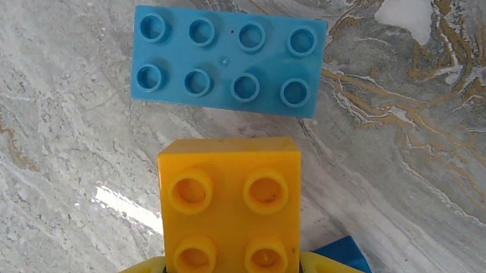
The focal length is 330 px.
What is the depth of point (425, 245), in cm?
13.1
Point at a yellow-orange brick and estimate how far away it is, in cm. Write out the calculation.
Position in the image: (230, 191)
Edge pixels: (165, 244), (298, 244)
Apparent size = 298 - 165 = 133 px
Actual size ≈ 3.2 cm
Distance from the camera = focal length × actual size / apparent size = 330 × 3.2 / 133 = 7.9 cm
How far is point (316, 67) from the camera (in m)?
0.11
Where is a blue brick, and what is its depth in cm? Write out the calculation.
Position in the image: (208, 59)
Edge pixels: (133, 52), (320, 69)
Apparent size = √((320 - 133)² + (69 - 52)²) = 188 px
Actual size ≈ 6.2 cm
Distance from the camera = focal length × actual size / apparent size = 330 × 6.2 / 188 = 10.9 cm
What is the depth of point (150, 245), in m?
0.14
